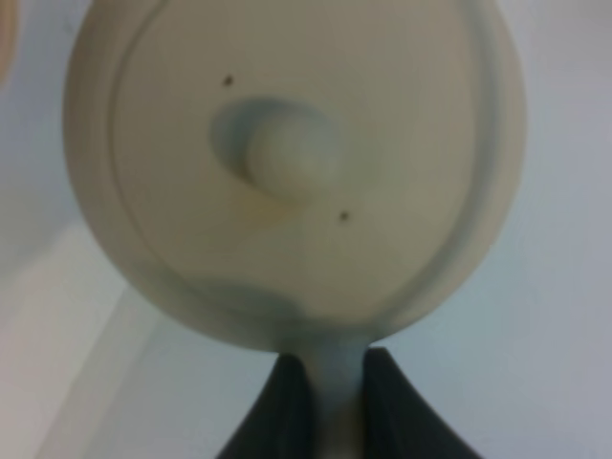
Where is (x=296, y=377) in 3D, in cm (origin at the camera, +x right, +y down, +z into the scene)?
(-0.2, 2.6, 10.3)

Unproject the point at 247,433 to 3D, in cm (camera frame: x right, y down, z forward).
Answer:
(-0.9, 3.0, 8.7)

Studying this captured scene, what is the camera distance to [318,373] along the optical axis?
10.8 cm

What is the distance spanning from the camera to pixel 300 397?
0.097 metres

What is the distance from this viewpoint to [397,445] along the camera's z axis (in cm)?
8.2

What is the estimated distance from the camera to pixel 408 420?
88mm

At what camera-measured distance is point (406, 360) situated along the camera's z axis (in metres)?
0.251

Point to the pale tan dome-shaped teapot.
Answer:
(288, 163)

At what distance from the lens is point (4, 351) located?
0.237 m

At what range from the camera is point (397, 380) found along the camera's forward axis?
10.1 centimetres

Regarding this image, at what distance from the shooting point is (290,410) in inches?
3.60
